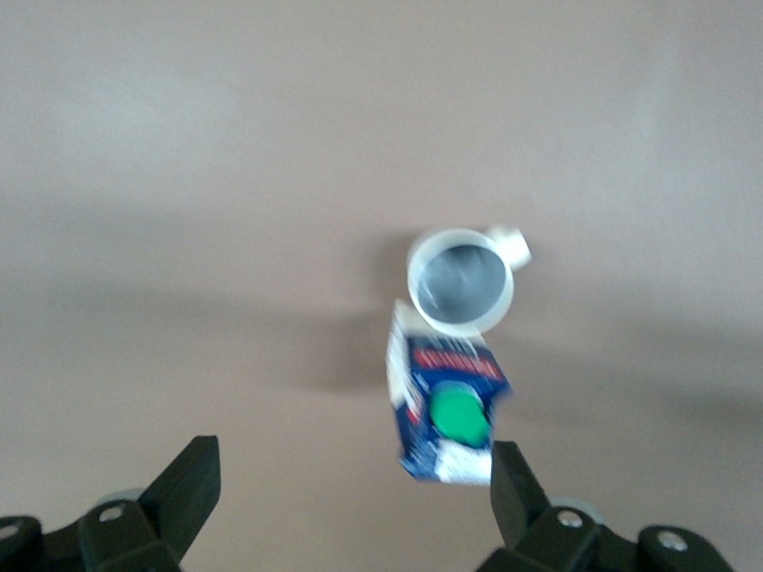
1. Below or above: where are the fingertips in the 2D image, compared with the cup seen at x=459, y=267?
The fingertips appear below the cup seen at x=459, y=267 in the 2D image.
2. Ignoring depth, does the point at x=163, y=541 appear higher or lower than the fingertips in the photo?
The point at x=163, y=541 is lower in the photo.
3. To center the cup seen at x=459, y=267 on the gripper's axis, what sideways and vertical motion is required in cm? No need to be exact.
8 cm to the right and 6 cm up in the gripper's own frame.
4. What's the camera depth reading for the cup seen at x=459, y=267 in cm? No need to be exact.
Close to 46 cm.
